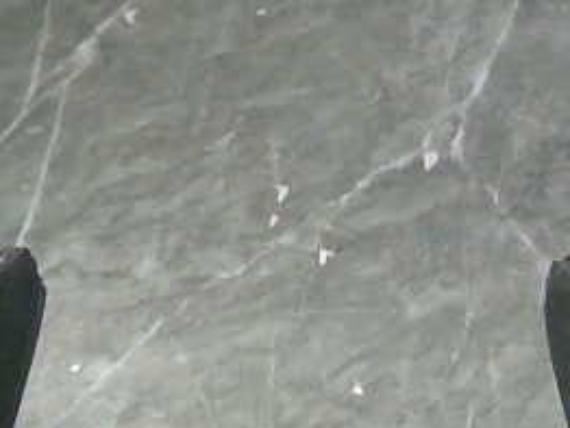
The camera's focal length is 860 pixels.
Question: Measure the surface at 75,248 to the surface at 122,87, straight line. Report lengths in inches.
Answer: 3.8 inches

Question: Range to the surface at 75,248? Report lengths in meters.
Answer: 0.439 meters

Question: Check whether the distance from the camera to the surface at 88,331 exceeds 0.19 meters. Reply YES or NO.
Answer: YES

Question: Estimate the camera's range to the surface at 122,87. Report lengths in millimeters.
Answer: 476 millimeters

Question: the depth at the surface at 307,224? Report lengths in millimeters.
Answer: 430 millimeters

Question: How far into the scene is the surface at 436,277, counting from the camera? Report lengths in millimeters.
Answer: 411 millimeters

